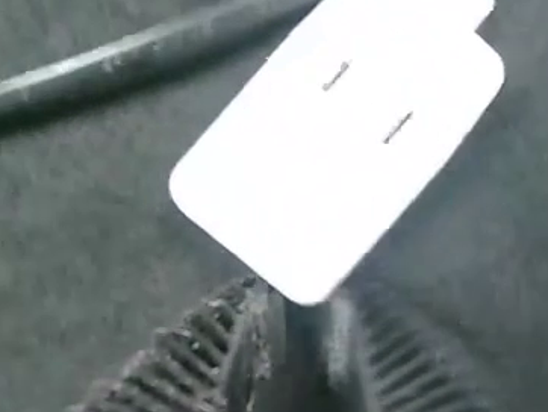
Q1. what depth is the surface at (211, 196) at
(Unit: centimetres) Digits only.
A1. 10.5

Q2. Is the surface at (377, 224) nearer the camera than the surface at (507, 273), or is it the reverse?
A2. surface at (377, 224)

Q3. Need the farther of the surface at (385, 364) and the surface at (259, 23) from the camera.
A3. surface at (259, 23)

Q4. Kindly provide the distance between the surface at (385, 364) and the surface at (259, 23). (Unit: centimetres) Digits only.
A4. 6.3

Q5. What's the depth of the surface at (18, 177) in this frame (centimetres)? Digits only.
A5. 12.8

Q6. Guess how far the surface at (147, 64) is from the lens. (Unit: centimetres) Digits only.
A6. 12.5

